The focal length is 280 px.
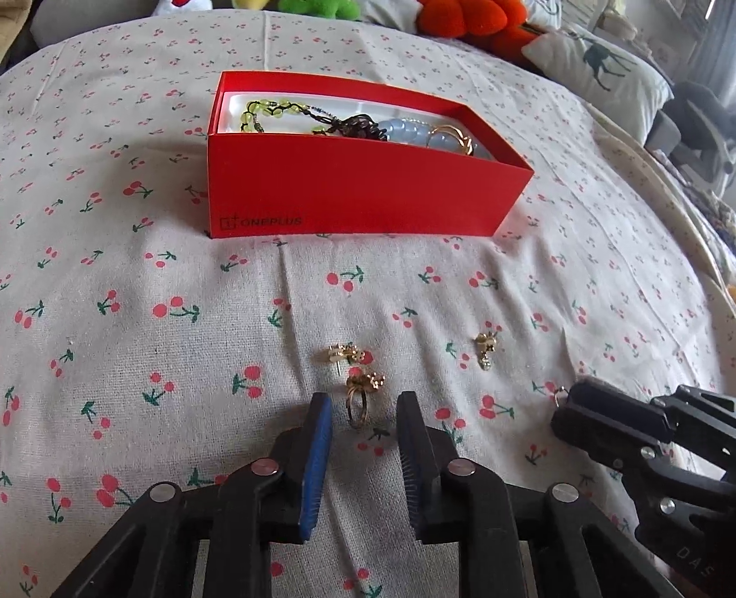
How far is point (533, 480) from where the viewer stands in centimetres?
11.6

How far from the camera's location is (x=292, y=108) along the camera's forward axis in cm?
16.0

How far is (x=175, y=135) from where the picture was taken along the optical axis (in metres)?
0.186

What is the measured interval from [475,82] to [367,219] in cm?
41.1

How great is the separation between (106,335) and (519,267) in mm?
225

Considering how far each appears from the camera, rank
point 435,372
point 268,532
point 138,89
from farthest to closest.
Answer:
point 138,89
point 435,372
point 268,532

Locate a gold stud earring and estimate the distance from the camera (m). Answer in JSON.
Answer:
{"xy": [346, 354], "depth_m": 0.136}

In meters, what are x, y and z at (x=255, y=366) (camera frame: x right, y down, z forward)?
(-0.042, 0.021, 0.122)

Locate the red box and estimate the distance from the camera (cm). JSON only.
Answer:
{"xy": [368, 193], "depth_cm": 16.0}

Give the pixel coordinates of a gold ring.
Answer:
(367, 383)

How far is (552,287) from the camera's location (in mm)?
198

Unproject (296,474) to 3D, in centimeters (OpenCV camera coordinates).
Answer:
(-1.8, 4.0, 7.5)

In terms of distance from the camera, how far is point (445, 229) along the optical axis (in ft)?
0.649

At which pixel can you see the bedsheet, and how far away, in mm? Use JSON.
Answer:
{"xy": [138, 345], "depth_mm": 109}

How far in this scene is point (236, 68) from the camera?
28.3 centimetres

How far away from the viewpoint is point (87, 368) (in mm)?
97

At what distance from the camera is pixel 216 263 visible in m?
0.141

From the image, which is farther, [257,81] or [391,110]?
[391,110]

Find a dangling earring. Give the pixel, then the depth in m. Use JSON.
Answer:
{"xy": [485, 351], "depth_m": 0.158}

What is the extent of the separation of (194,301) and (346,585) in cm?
12.0

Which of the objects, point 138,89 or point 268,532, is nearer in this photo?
point 268,532

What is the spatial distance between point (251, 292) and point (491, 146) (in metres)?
0.183
